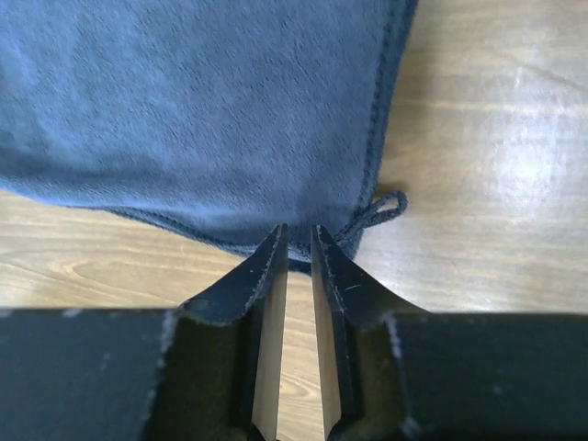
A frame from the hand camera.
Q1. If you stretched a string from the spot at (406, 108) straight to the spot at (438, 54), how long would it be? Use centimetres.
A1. Around 2.1 cm.

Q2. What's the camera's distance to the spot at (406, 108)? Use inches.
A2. Around 5.4 in.

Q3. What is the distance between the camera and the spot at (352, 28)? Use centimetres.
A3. Around 13.0 cm.

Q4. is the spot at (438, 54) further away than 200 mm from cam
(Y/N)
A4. N.

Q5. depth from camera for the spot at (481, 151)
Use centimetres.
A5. Around 13.4 cm.

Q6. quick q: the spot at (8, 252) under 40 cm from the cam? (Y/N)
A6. Y.

